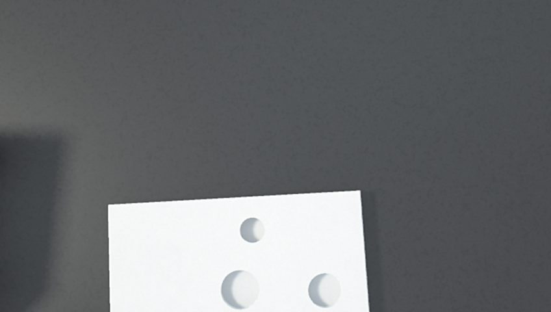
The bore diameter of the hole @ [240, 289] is 2.0 cm.
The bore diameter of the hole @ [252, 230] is 1.3 cm.
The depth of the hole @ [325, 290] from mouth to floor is 0.5 cm.
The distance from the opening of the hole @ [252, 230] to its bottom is 0.6 cm.
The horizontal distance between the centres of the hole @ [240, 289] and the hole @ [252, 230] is 3.0 cm.
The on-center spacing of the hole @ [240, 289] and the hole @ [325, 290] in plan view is 4.3 cm.
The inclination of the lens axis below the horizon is 83°.
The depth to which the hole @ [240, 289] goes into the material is 0.5 cm.
